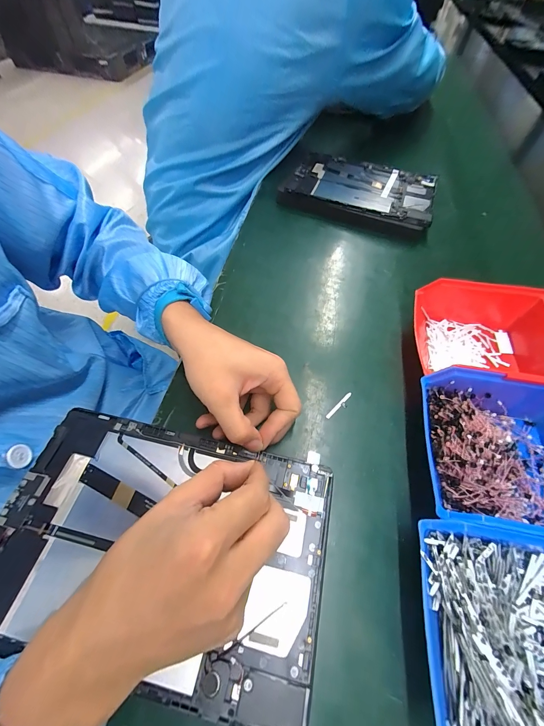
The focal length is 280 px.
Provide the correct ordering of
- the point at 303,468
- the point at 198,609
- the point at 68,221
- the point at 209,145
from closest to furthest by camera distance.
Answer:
the point at 198,609 < the point at 303,468 < the point at 68,221 < the point at 209,145

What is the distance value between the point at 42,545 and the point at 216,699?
0.15 m

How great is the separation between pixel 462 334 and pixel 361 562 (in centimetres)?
27.3

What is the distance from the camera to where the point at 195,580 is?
0.14m

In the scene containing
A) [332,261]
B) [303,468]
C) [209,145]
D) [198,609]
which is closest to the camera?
[198,609]

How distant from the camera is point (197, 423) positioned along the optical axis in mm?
257

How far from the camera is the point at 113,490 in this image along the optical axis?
23.1cm

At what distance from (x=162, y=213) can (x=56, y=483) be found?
1.721ft

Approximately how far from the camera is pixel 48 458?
0.787 feet

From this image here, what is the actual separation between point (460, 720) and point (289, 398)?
20.8cm

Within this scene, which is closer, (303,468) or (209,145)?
(303,468)

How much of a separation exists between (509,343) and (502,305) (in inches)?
1.92

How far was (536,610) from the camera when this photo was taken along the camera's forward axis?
19.9 cm

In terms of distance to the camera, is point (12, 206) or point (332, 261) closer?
point (12, 206)

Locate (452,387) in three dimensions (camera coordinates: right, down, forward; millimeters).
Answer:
(172, 22, 254)

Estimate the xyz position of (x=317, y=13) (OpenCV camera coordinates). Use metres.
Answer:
(0.064, -0.480, 0.356)

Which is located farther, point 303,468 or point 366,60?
point 366,60

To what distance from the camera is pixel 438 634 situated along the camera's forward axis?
0.19 m

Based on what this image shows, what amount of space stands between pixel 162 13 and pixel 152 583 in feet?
2.43

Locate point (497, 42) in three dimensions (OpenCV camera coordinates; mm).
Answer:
(1013, -1432, 1129)

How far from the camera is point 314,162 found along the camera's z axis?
49.5 centimetres

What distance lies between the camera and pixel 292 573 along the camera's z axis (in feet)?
0.67

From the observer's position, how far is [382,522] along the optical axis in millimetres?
237
